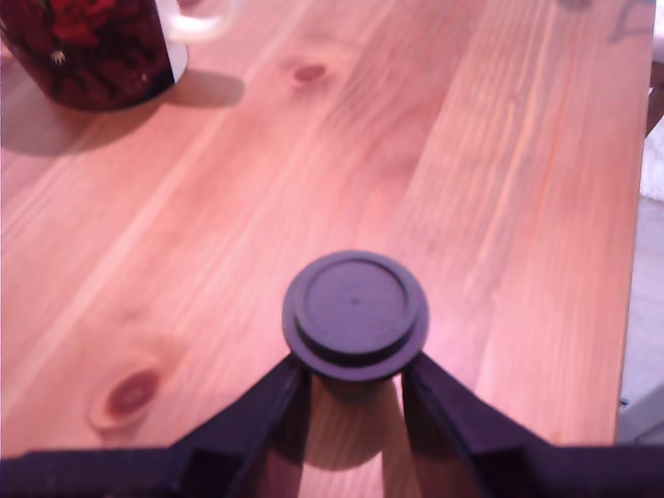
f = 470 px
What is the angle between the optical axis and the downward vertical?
around 31°
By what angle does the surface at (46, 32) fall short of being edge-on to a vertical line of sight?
around 4°
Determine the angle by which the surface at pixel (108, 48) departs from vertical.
around 3°
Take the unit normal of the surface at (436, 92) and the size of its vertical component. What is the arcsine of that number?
around 90°
